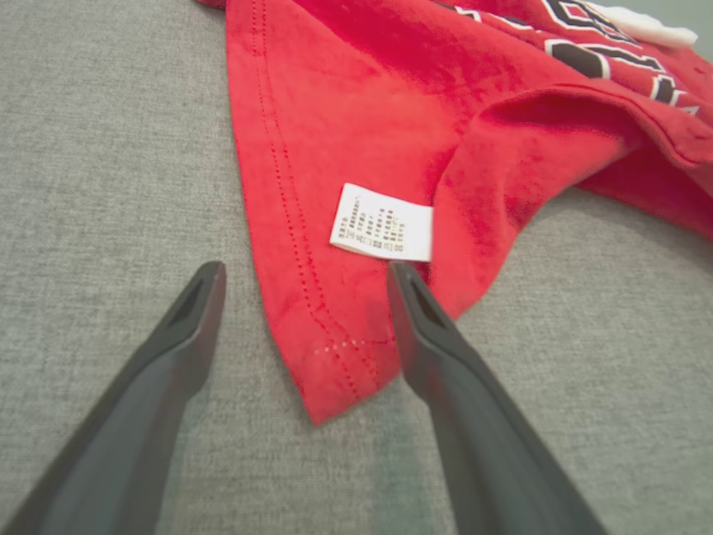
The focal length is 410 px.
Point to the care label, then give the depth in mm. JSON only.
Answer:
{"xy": [383, 222], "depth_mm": 133}

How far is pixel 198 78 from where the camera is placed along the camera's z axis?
15.2cm

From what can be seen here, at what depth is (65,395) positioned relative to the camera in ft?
0.273

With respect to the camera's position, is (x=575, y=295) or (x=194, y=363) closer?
(x=194, y=363)

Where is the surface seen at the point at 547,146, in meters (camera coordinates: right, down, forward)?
(0.071, -0.046, 0.162)

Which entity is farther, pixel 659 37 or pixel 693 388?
pixel 659 37

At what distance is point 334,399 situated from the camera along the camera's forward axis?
3.90 inches

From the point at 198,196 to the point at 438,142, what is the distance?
3.83 inches

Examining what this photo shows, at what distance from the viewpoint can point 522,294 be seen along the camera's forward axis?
138 mm

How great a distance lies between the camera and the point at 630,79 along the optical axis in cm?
19.0

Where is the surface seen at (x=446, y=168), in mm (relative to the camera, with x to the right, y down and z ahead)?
(33, -37, 153)

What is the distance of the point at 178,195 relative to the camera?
11.9cm

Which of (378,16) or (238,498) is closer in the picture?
(238,498)

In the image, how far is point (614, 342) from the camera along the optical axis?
0.453 feet

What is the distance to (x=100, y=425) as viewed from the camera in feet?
0.194

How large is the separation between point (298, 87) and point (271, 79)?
0.011m

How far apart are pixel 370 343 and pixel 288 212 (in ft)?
0.154

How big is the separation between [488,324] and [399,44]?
0.129m
